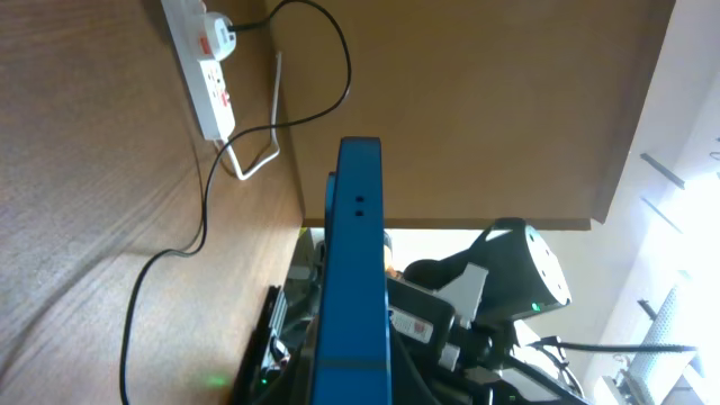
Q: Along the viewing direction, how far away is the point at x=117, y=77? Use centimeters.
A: 33.0cm from the camera.
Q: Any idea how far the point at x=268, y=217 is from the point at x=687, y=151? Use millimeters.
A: Approximately 2624mm.
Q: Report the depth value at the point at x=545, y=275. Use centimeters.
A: 23.5cm, roughly.
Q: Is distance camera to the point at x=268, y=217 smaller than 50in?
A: Yes.
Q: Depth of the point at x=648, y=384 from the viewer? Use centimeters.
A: Approximately 245.5cm.
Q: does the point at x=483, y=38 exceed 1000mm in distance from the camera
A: No.
